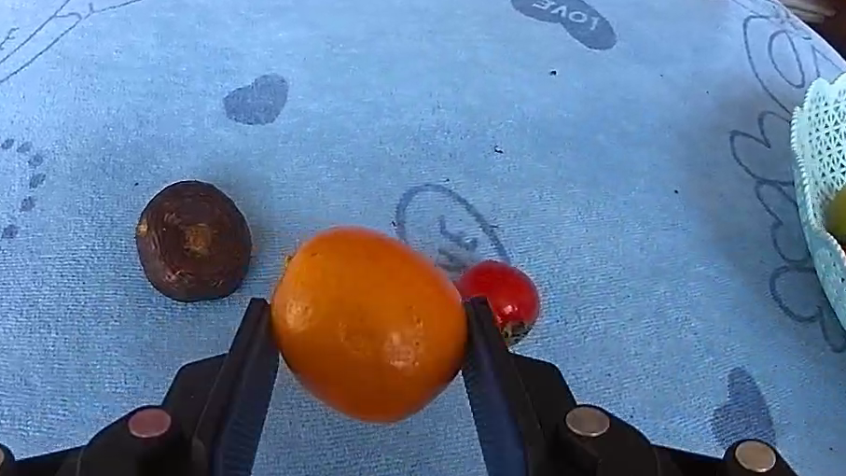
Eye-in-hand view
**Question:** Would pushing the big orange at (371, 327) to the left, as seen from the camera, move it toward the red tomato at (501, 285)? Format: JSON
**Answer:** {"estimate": "no"}

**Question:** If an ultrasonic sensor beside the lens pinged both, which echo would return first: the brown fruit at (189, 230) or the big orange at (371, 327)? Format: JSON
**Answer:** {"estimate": "the big orange"}

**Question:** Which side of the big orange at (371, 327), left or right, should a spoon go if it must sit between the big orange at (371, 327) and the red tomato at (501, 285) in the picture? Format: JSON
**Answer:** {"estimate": "right"}

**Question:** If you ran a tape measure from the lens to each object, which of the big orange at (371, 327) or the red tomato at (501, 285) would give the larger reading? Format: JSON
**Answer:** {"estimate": "the red tomato"}

